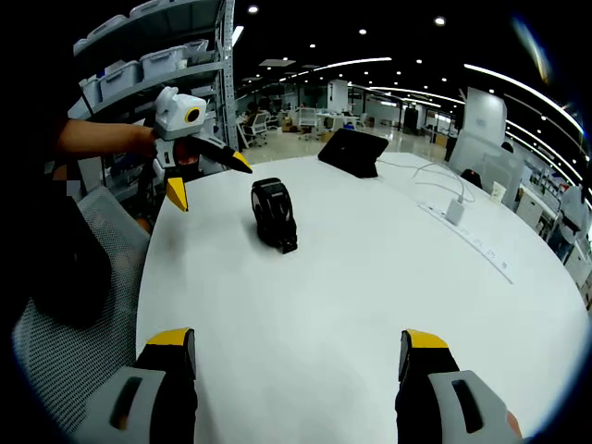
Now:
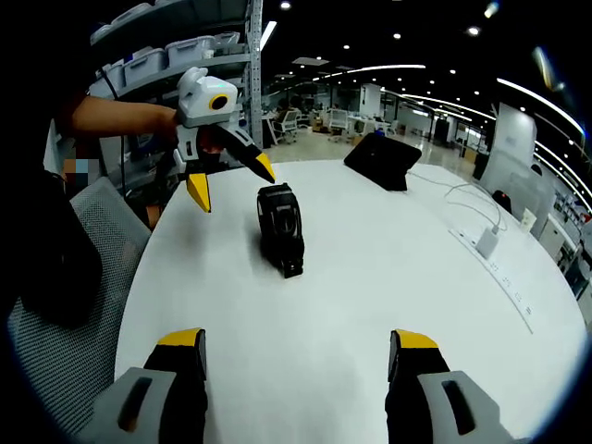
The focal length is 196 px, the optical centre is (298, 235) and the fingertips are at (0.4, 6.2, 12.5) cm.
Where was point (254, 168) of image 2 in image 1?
[233, 165]
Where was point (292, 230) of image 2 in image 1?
[285, 213]
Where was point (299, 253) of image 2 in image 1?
[292, 233]
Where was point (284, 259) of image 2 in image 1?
[281, 238]
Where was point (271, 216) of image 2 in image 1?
[267, 203]
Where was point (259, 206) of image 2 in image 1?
[254, 197]
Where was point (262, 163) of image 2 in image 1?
[239, 159]
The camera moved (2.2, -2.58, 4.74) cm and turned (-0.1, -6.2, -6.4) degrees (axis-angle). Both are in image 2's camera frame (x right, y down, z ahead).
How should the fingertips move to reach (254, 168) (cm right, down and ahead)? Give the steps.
Same point in image 1: (233, 165)
Lens distortion: too large to triangulate
Depth ~ 25.2 cm
Right of the camera ~ -5.9 cm
Down from the camera ~ -9.1 cm
Offset = (right, down, depth) - fingertips = (-5.9, -9.1, 25.2) - (0.4, 6.2, 12.5) = (-6.3, -15.3, 12.7) cm
Is that point where the fingertips would close? no
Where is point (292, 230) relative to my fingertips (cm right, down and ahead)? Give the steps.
Same point in image 1: (285, 213)
Lens distortion: small
With the camera's turn undone = (285, 213) rotated by (0.1, 6.2, 6.4) degrees = (309, 213)
Parallax in x = 309 - 292 = 17 px
Pixels from centre = 309 - 298 = 11 px
Depth = (focal length * move right - pixels from centre * move ahead) / parallax = (196 * 2.2 - 11 * 4.74) / 17 = (431.2 - 52.14) / 17 = 379.06 / 17 = 22.3 cm
Right of the camera = (x - centre x) * depth / focal length = (292 - 298) * 22.3 / 196 = -0.7 cm
Down from the camera = (y - centre y) * depth / focal length = (230 - 235) * 22.3 / 196 = -0.6 cm
Offset = (right, down, depth) - fingertips = (-0.7, -0.6, 22.3) - (0.4, 6.2, 12.5) = (-1.1, -6.8, 9.8) cm
Is that point where the fingertips would close? no
